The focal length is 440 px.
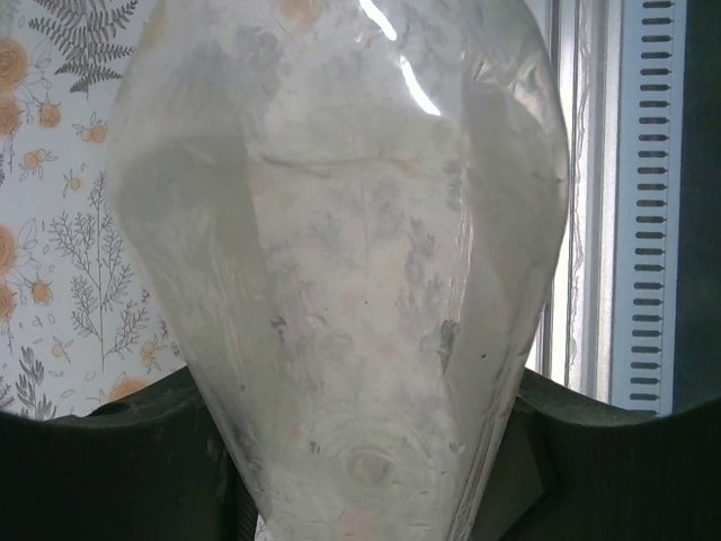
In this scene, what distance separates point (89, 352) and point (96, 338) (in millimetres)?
12

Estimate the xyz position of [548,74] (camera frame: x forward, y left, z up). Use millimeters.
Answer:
(301, -132, 135)

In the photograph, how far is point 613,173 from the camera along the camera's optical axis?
300 mm

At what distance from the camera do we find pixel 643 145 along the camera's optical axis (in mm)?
297

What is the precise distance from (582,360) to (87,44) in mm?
439

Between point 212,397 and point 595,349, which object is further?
point 595,349

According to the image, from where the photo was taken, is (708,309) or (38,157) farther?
(38,157)

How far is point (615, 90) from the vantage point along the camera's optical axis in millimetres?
299

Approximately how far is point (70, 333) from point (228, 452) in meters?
0.325

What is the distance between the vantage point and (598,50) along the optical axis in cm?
30.0

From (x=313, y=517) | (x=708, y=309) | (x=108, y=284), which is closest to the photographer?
(x=313, y=517)

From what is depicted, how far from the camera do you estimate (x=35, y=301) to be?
0.348 meters

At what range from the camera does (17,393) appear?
13.82 inches

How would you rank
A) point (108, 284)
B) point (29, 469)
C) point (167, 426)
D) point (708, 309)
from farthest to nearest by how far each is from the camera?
point (108, 284) > point (708, 309) > point (167, 426) > point (29, 469)

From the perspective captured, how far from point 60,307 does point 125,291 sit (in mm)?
57

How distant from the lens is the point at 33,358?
13.74 inches

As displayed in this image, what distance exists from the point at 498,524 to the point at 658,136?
311 millimetres

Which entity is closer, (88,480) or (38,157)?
(88,480)

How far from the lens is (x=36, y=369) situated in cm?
34.9

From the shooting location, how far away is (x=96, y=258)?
34.2 centimetres

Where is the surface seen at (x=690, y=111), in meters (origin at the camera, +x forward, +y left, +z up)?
(0.294, -0.225, 0.108)

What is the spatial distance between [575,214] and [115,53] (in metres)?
0.363

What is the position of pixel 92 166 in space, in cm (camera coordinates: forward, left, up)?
(34.1, 20.5, 8.2)
